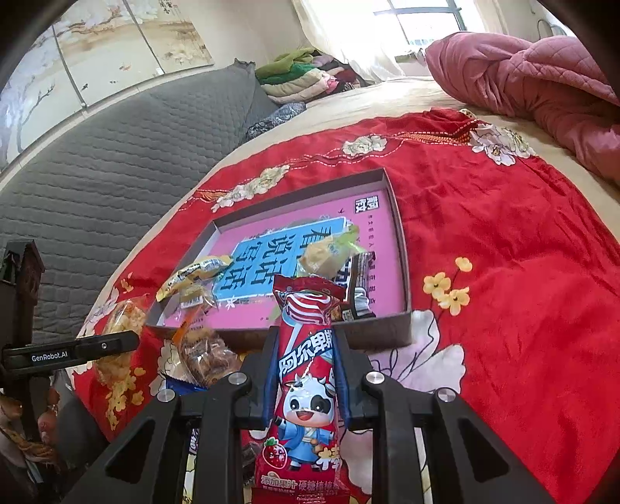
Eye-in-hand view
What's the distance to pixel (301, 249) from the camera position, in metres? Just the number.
0.273
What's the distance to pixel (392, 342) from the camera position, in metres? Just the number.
0.152
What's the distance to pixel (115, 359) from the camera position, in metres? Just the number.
0.151
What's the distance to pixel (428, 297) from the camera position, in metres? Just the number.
0.167
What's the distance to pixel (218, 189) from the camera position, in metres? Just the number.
0.610
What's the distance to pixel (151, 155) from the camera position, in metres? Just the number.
0.717
